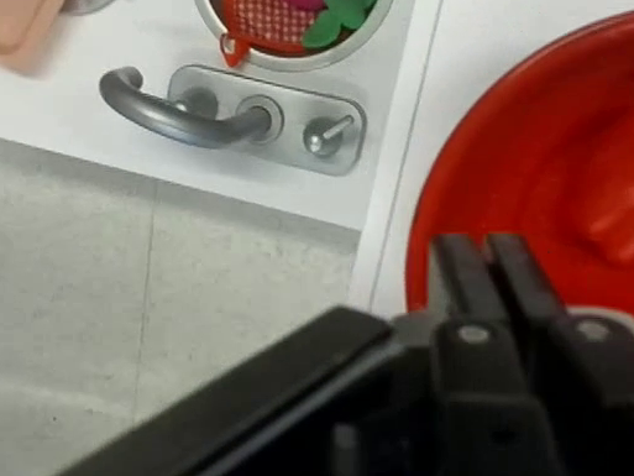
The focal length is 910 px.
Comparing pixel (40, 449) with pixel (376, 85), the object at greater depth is pixel (40, 449).
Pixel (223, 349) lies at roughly 129.4 cm from the camera.
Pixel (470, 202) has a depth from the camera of 25.6 cm.
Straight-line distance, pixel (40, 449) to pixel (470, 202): 127.1 cm.
